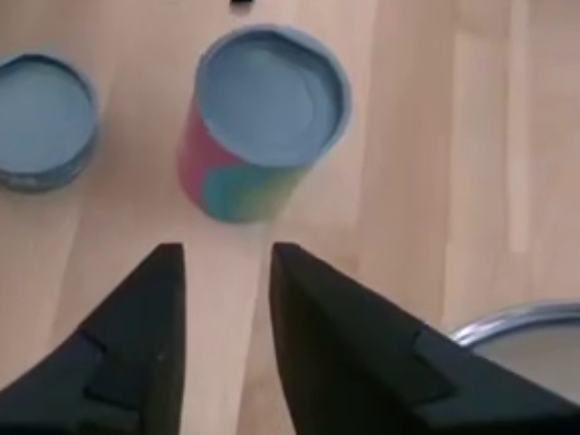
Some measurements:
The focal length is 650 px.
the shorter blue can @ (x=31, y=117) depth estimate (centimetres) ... 29.5
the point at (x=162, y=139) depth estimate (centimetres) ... 33.6
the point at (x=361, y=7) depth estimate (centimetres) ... 39.2
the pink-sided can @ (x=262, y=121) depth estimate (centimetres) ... 23.2
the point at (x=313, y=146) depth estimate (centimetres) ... 23.2
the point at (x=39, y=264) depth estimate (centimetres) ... 30.2
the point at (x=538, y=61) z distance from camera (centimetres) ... 41.2
